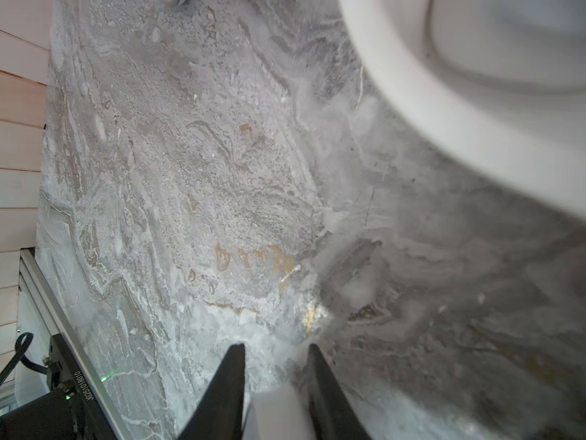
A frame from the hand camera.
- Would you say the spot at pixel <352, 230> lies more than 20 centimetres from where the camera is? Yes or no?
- No
